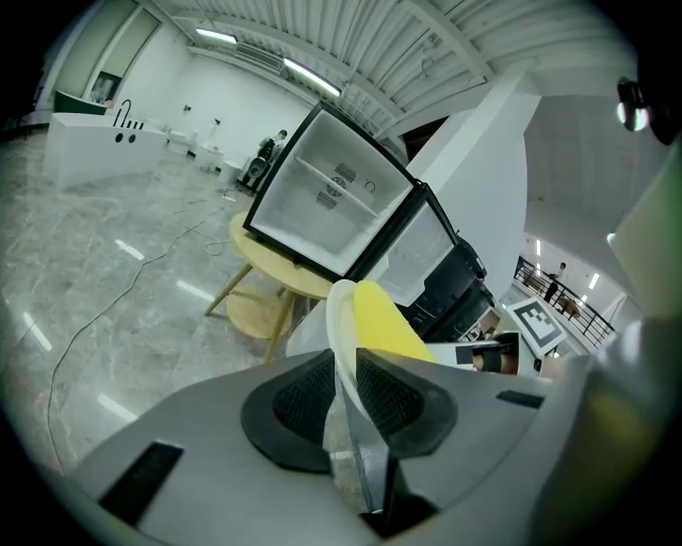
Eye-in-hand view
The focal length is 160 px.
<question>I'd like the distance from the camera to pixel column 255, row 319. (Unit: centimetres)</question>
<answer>Estimated at 76.0 centimetres.</answer>
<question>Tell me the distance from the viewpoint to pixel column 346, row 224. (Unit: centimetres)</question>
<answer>Roughly 73.6 centimetres from the viewpoint.</answer>
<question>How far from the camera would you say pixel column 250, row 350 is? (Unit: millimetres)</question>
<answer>Roughly 865 millimetres from the viewpoint.</answer>
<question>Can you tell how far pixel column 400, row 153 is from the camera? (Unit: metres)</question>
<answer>Close to 2.844 metres.</answer>
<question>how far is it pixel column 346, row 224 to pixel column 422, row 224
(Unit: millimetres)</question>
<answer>About 338 millimetres, straight-line.</answer>
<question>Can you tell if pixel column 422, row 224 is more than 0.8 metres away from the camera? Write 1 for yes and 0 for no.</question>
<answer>0</answer>
